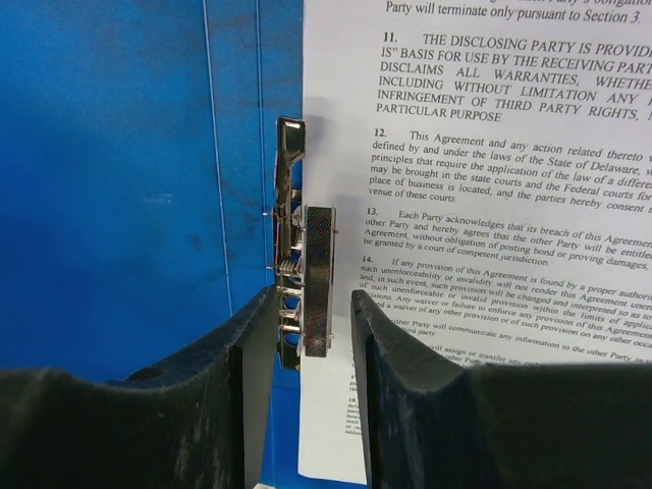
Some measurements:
Q1. Tell me the distance from the viewpoint to the metal clip near (318, 265).
A: 31.6 cm
B: 14.6 cm
C: 68.1 cm
A1. B

Q2. Tell me the distance from the viewpoint to the spot at (474, 180).
A: 51.9 cm
B: 98.3 cm
C: 27.4 cm
D: 14.5 cm
A2. D

Q3. Tell me the distance from the viewpoint to the spot at (35, 297).
A: 6.7 cm
B: 21.9 cm
C: 3.7 cm
D: 12.1 cm
A3. B

Q4. Tell me the distance from the viewpoint to the spot at (46, 324).
A: 22.8 cm
B: 47.4 cm
A4. A

Q5. Tell me the distance from the viewpoint to the spot at (209, 419).
A: 3.5 cm
B: 6.3 cm
A5. B

Q6. Tell me the distance from the viewpoint to the spot at (338, 103).
A: 6.5 cm
B: 29.9 cm
C: 3.1 cm
D: 14.0 cm
A6. D

Q7. Would you say the spot at (319, 238) lies more than 25 cm from where the camera is?
A: Yes
B: No
A7. B

